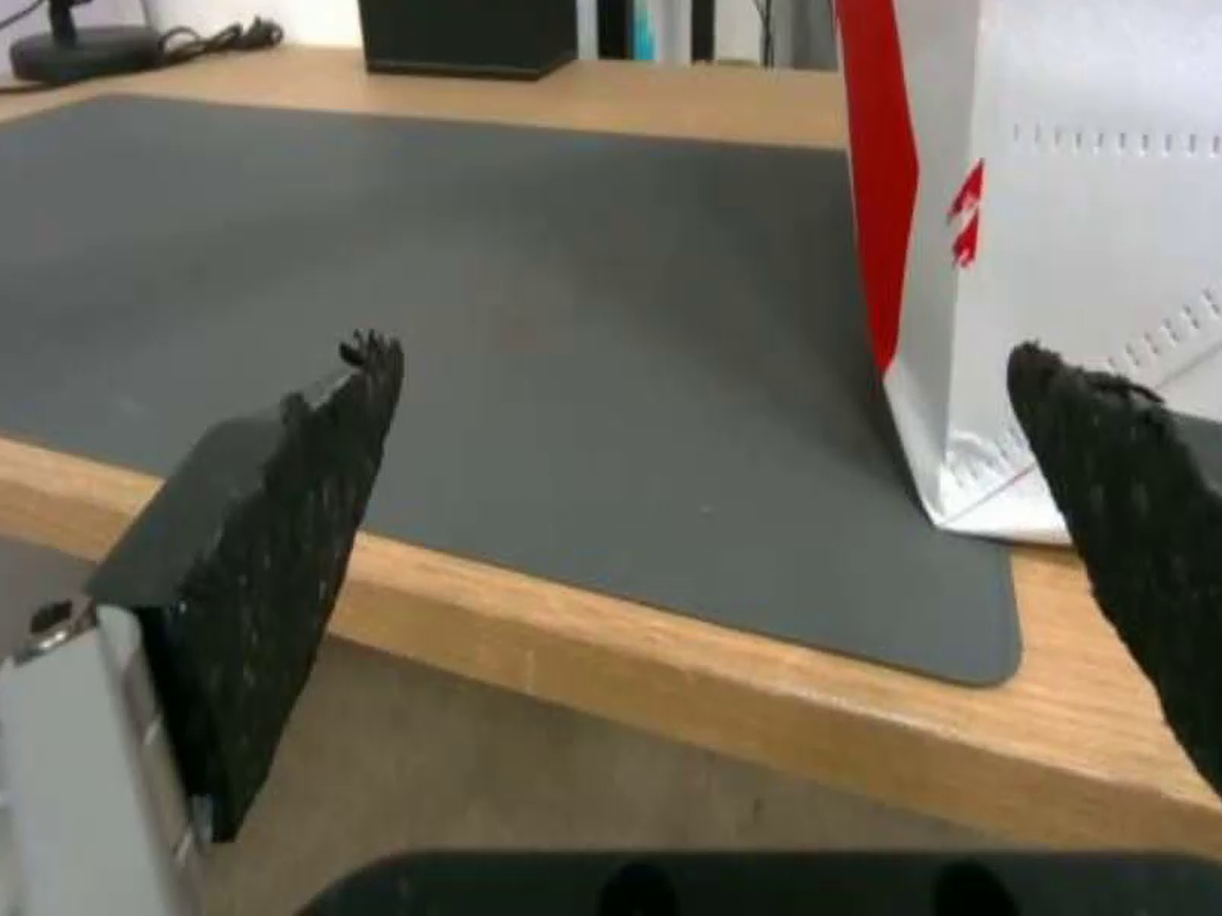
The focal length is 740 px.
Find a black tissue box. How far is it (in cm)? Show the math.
Pixel: (487, 11)
Edge pixels: (360, 11), (576, 9)
Size in the image = sqrt((576 - 360)**2 + (11 - 9)**2) = 216 px
True size ~ 22.9 cm
Distance from the camera = focal length * true size / size in the image = 740 * 22.9 / 216 = 78.5 cm
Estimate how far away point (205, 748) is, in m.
0.077
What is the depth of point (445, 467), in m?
0.273
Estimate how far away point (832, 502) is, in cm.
25.1
